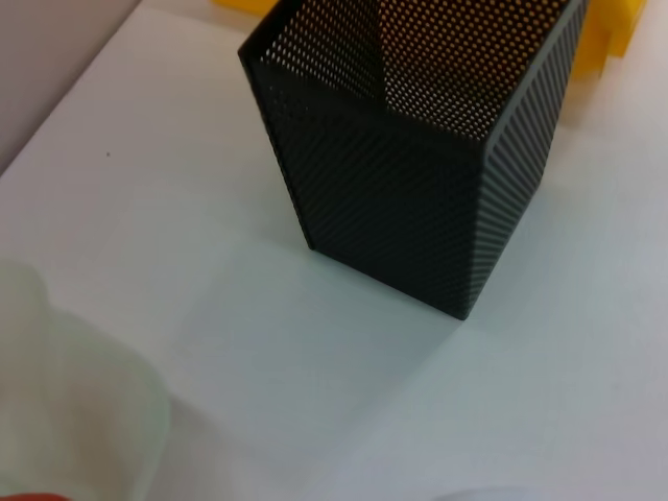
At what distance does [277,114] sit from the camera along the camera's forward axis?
18.5 cm

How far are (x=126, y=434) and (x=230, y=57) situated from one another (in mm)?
208

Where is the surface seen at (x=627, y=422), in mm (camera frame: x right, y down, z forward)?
(101, 57, 217)

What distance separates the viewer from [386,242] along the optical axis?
0.722 ft

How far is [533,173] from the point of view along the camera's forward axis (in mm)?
236

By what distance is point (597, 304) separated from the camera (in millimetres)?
238

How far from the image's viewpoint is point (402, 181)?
17.9 cm

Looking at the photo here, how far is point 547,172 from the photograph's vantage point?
0.882 ft

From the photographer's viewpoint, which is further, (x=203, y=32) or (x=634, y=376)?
(x=203, y=32)

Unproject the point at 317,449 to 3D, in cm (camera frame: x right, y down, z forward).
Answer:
(-0.3, 7.0, 22.7)

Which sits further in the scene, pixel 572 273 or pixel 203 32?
pixel 203 32

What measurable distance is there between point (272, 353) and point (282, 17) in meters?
0.126

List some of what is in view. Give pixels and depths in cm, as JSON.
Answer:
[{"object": "trash can", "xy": [391, 198], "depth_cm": 19.1}, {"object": "pen holder", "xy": [418, 209], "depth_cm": 18.9}]

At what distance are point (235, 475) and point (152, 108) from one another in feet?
0.612

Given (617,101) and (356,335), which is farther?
(617,101)

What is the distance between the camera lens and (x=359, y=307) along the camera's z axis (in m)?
0.251

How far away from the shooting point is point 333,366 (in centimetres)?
24.1

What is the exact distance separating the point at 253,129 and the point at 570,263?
0.155 meters
